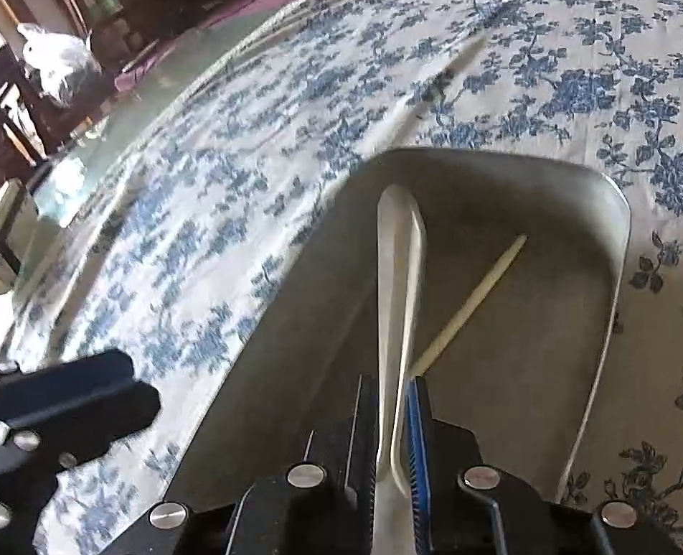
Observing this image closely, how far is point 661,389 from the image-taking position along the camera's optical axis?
0.453ft

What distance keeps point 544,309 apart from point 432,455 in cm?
11.8

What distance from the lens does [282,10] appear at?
0.613m

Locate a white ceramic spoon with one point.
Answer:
(397,301)

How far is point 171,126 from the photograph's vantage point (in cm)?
47.7

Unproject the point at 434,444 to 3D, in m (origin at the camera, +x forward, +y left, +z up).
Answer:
(0.089, -0.019, -0.036)

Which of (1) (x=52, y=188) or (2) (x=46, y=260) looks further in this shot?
(1) (x=52, y=188)

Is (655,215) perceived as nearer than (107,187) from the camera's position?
Yes

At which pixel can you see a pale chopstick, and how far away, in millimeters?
(469, 304), 191 millimeters

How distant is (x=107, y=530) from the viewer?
0.199 m

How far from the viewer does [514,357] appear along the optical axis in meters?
0.171

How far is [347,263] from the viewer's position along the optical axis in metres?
0.205

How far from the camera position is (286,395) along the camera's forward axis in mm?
184

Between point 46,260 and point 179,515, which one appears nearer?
point 179,515

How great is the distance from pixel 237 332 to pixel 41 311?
0.269 metres

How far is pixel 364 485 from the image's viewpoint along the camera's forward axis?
7.9cm

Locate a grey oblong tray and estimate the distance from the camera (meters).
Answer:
(609, 286), 0.169 meters

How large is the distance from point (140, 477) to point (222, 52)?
1.939ft

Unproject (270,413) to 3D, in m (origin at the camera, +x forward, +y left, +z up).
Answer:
(0.177, 0.030, -0.056)

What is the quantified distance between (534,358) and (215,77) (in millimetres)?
522
